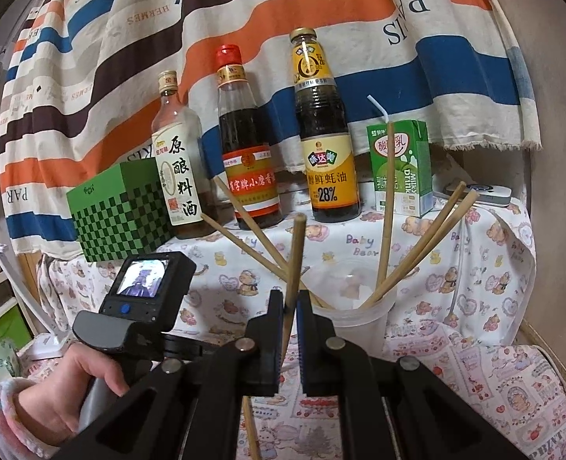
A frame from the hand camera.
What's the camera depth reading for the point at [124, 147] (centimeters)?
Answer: ~36.5 cm
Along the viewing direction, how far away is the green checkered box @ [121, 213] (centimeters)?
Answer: ~27.1 cm
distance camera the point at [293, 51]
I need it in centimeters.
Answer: ~22.7 cm
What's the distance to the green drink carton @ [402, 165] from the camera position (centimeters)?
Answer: ~23.3 cm
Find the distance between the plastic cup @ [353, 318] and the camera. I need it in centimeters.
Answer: ~17.9 cm
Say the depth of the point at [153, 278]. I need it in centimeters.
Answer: ~18.2 cm
